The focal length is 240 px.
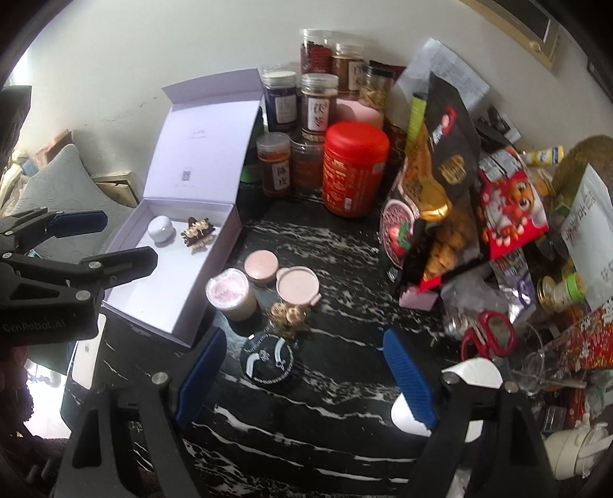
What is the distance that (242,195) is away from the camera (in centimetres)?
46.2

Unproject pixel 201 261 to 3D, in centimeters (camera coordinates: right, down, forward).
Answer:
(-17.2, -0.7, 36.9)

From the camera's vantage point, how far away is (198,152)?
1.186 ft

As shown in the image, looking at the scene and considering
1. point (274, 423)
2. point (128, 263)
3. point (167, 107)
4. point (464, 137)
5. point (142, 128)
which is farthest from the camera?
point (142, 128)

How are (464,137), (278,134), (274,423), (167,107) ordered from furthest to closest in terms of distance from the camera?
(167,107) > (278,134) > (274,423) > (464,137)

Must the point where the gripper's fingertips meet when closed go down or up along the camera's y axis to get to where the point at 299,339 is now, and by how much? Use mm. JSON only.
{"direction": "down", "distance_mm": 63}

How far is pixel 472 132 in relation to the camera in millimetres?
139

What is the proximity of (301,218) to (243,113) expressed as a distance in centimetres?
22.4

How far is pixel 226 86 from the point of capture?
1.082ft

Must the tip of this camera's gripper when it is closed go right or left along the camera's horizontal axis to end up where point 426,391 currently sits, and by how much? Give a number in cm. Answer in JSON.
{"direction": "right", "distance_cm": 4.2}

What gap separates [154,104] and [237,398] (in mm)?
766

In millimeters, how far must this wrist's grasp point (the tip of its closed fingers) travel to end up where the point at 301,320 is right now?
159

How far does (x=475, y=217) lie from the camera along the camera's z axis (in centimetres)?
20.2

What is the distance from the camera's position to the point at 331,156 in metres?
0.33

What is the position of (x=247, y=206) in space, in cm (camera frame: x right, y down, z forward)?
(-11.1, -11.5, 44.2)

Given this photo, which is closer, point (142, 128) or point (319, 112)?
point (319, 112)

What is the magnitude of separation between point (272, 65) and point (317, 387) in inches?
21.83

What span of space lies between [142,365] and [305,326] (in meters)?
0.26

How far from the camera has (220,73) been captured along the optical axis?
0.30m

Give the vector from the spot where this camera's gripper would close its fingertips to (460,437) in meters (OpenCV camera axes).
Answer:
(0.044, 0.013, -0.087)

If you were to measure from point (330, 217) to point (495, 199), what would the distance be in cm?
28.9

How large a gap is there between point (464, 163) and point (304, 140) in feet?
0.97

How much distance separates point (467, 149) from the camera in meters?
0.15

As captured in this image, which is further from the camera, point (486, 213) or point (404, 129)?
point (404, 129)

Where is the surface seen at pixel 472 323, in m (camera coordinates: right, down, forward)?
(0.215, 0.074, 0.238)

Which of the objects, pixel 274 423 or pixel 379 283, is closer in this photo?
pixel 274 423

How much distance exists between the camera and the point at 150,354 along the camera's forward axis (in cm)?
28.4
